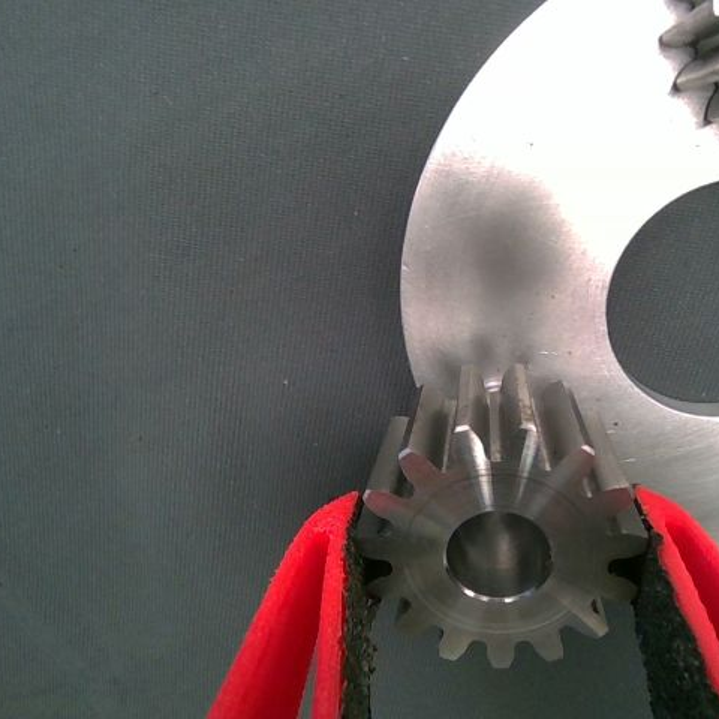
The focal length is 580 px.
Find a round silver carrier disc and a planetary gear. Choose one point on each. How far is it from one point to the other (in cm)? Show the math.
Round silver carrier disc: pixel (568, 141), depth ≈ 10.5 cm
Planetary gear: pixel (499, 498), depth ≈ 8.2 cm
Gap across the image ≈ 6.2 cm
Depth gap = 10.5 − 8.2 = 2.3 cm
Distance = √(gap across the image² + depth gap²) = √(6.2² + 2.3²) = 6.6 cm
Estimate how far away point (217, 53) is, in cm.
11.4
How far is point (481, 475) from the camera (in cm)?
8.1
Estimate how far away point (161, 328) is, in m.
0.136
